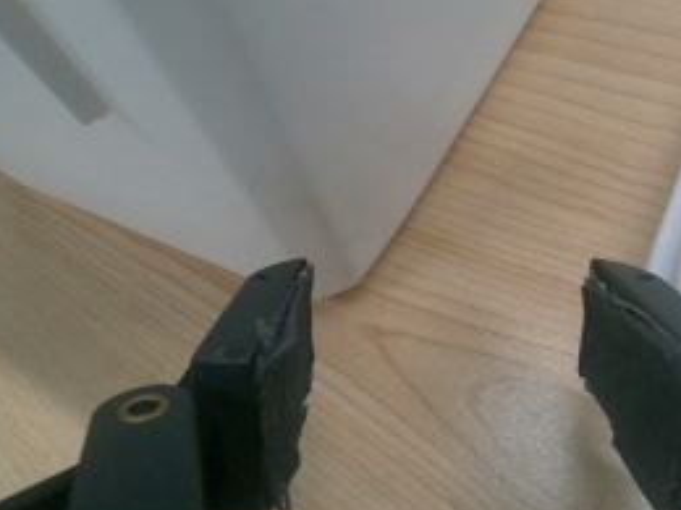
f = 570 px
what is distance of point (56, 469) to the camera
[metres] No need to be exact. 0.15 metres
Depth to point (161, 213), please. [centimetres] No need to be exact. 15 centimetres
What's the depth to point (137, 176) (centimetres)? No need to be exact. 13 centimetres
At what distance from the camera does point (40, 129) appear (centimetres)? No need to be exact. 14 centimetres
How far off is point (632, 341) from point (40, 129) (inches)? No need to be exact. 5 inches
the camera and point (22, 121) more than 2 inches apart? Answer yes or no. Yes
